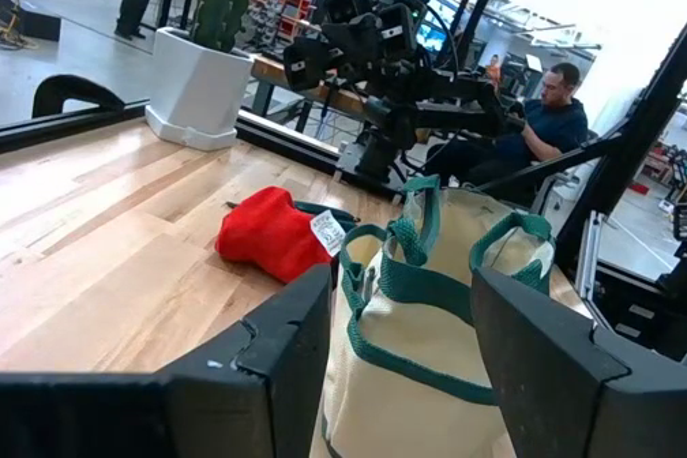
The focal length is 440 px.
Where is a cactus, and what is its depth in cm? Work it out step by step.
Pixel: (225, 23)
Edge pixels: (199, 0), (244, 11)
Apparent size = sqrt((244 - 199)^2 + (11 - 0)^2) = 46 px
True size ≈ 5.9 cm
Depth = focal length * true size / apparent size = 440 * 5.9 / 46 = 56.4 cm
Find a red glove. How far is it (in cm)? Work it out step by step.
Pixel: (267, 237)
Edge pixels: (229, 259), (311, 217)
Apparent size = sqrt((311 - 229)^2 + (259 - 217)^2) = 92 px
True size ≈ 8.4 cm
Depth = focal length * true size / apparent size = 440 * 8.4 / 92 = 40.2 cm
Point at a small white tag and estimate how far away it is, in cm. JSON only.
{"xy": [327, 231], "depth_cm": 39.1}
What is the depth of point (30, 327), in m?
0.275
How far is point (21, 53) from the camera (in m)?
3.224
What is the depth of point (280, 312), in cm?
7.8
